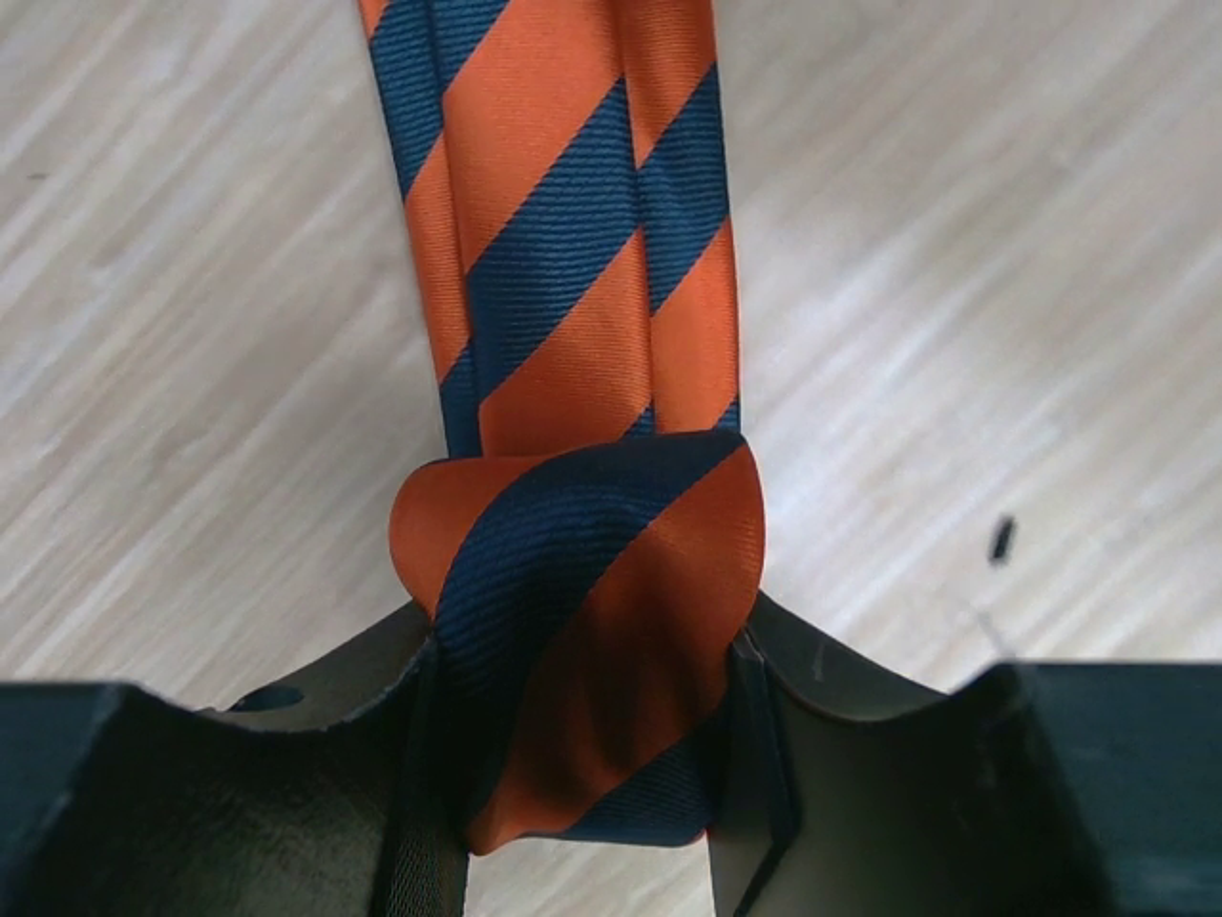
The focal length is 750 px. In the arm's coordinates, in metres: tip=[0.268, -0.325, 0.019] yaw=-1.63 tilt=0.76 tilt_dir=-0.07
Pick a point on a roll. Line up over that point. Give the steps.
Roll: pixel (583, 619)
Where the gripper would land: (595, 554)
Gap right in the picture ≈ -0.001 m
Gap up in the picture ≈ 0.004 m
Picture right, in the arm's axes = (cos(yaw), sin(yaw)) = (cos(-1.63), sin(-1.63)) = (-0.059, -0.998)
Picture up, in the arm's axes = (-sin(yaw), cos(yaw)) = (0.998, -0.059)
Move = gap right × picture right + gap up × picture up = -0.001 × (-0.059, -0.998) + 0.004 × (0.998, -0.059) = (0.004, 0.001) m
New position = tip + move = (0.268, -0.325) + (0.004, 0.001) = (0.272, -0.324) m
Distance to move = √(0.004² + 0.001²) = 0.004 m
Lined up before moving (within 0.02 m)? 0.004 < 0.02, so yes
